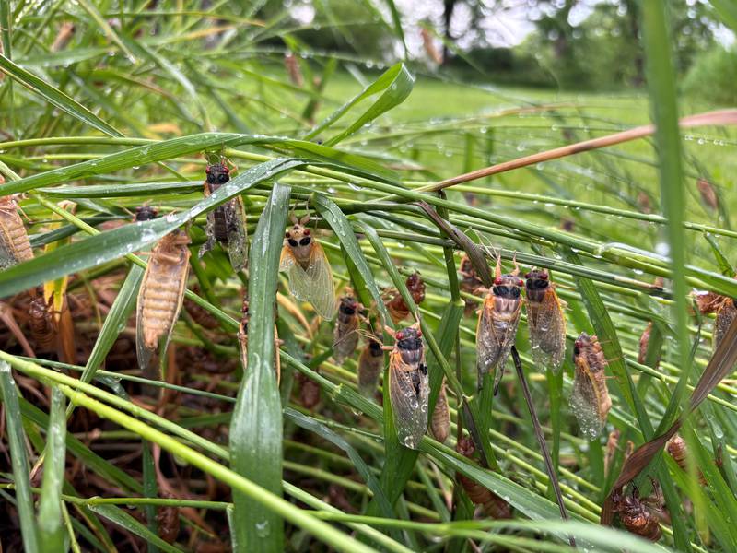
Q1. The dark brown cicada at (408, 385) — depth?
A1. 0.296 m.

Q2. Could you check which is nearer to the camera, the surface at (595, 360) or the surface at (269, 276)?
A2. Should be the surface at (269, 276).

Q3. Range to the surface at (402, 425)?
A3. Somewhere near 0.292 m.

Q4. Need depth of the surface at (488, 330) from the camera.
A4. Roughly 0.309 m.

